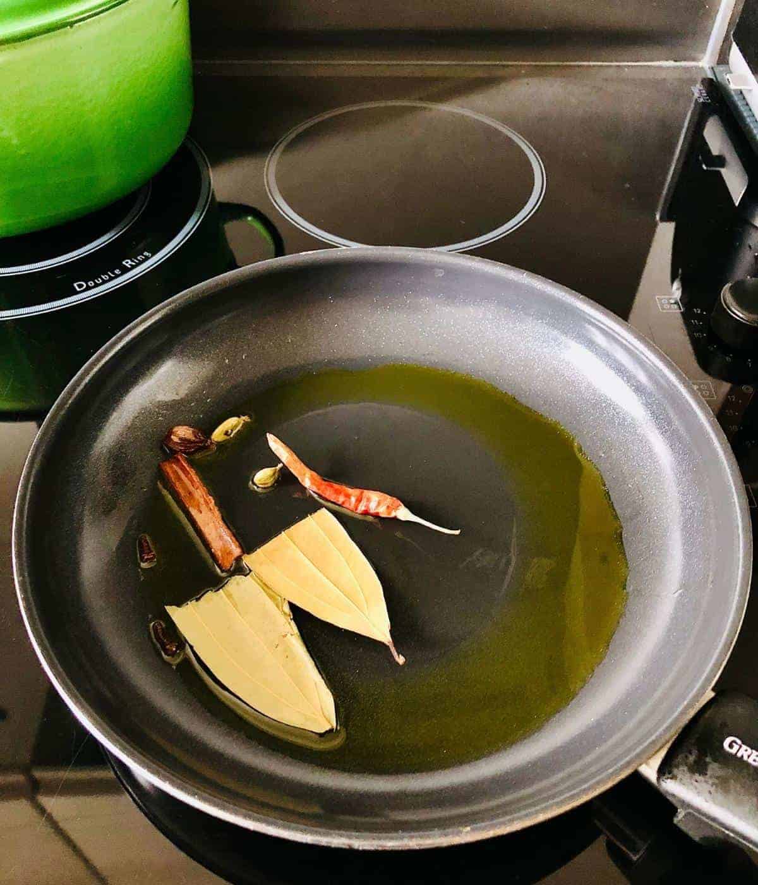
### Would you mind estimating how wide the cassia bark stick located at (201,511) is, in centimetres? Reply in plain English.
The true width of the cassia bark stick located at (201,511) is 1.2 centimetres.

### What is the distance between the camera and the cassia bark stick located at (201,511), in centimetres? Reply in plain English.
The camera is separated from the cassia bark stick located at (201,511) by 52.4 centimetres.

